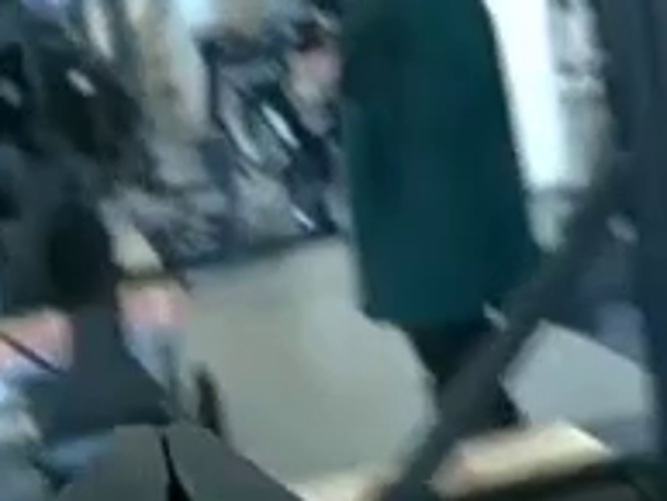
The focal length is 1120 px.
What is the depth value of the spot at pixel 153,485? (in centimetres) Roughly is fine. 9 centimetres.
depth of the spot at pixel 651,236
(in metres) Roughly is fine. 0.74 metres.
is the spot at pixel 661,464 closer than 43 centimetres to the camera No.
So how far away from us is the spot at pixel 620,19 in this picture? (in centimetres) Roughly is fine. 72 centimetres.
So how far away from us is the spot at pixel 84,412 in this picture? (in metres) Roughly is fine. 0.64 metres.
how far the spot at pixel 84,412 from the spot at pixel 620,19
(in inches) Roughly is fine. 15 inches.
